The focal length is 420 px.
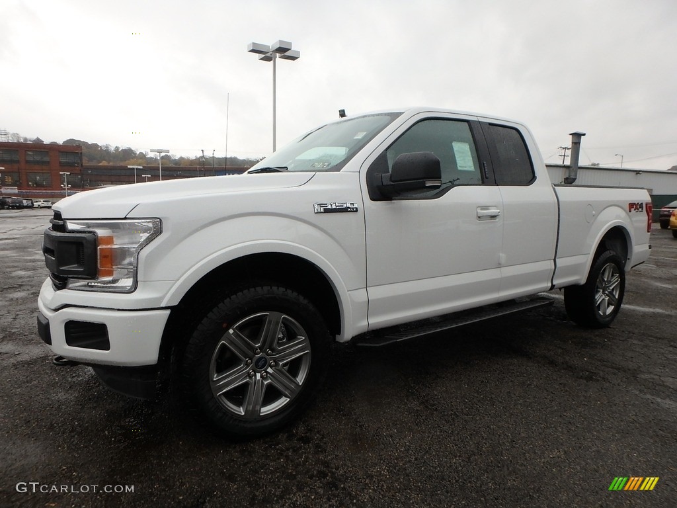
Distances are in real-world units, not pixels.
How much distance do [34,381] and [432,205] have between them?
10.3ft

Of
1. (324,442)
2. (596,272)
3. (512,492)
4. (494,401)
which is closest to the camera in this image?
(512,492)

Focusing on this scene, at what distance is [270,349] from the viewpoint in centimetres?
235

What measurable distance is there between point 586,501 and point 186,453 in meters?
1.97

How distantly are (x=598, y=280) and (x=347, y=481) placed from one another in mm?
3549

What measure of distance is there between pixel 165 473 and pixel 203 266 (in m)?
1.04

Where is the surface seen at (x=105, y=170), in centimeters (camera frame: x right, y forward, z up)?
(-4427, 7981, 1576)

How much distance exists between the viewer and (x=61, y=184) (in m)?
79.6

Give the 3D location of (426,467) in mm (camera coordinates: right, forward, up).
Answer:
(452, 2152, -1092)

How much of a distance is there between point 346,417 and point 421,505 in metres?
0.81

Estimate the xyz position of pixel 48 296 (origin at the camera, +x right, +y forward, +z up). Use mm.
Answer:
(-1512, 2191, -219)

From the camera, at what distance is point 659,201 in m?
26.8

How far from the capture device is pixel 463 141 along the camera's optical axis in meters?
3.36

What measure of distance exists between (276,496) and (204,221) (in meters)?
1.35

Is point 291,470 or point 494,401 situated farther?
point 494,401

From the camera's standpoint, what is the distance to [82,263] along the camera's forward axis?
2021 mm

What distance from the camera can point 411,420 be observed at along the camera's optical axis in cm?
260

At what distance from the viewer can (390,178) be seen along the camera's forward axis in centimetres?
254

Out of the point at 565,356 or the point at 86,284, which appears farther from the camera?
the point at 565,356

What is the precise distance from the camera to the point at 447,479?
2.06 m

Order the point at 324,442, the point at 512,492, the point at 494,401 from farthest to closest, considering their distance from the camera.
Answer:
1. the point at 494,401
2. the point at 324,442
3. the point at 512,492

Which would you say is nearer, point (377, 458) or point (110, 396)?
point (377, 458)

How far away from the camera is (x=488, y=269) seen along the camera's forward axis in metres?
3.29
